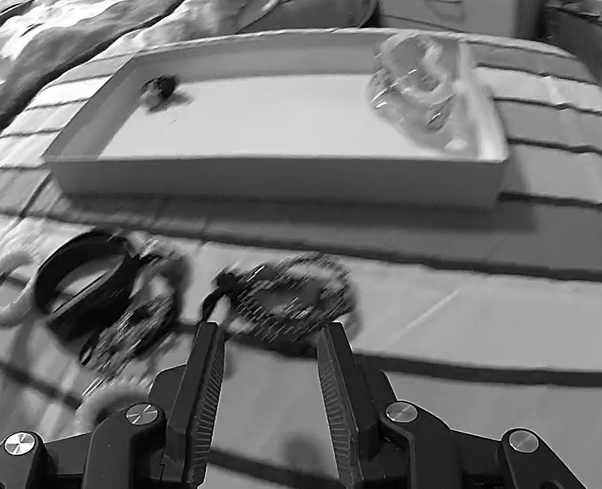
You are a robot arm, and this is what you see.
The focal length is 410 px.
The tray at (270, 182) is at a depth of 21.0 cm.
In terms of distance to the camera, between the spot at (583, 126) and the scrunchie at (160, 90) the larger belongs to the scrunchie at (160, 90).
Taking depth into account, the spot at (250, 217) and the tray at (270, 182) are 2.2 cm apart.
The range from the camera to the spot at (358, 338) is 16.4 cm.
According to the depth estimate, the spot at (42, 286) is 19.1 cm from the camera.
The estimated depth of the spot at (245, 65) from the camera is 31.1 cm.
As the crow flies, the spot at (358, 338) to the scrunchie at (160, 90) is 25.0 cm.
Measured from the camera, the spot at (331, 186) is 20.5 cm away.
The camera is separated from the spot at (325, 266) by 18.9 cm.
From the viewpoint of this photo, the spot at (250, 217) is 21.5 cm away.
